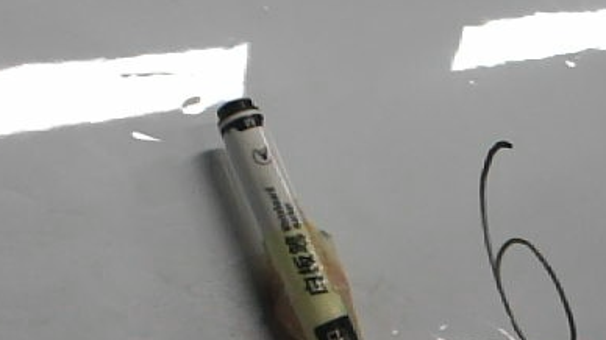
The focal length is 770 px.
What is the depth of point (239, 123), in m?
0.250
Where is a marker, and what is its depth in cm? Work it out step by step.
Position in the image: (288, 233)
Edge pixels: (270, 261), (316, 241)
Size in the image = √((316 - 270)² + (261 - 241)²) = 50 px
Real size ≈ 1.6 cm
Depth = focal length · real size / size in the image = 770 · 1.6 / 50 = 24.6 cm
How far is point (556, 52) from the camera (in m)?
0.364
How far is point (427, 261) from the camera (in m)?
0.289
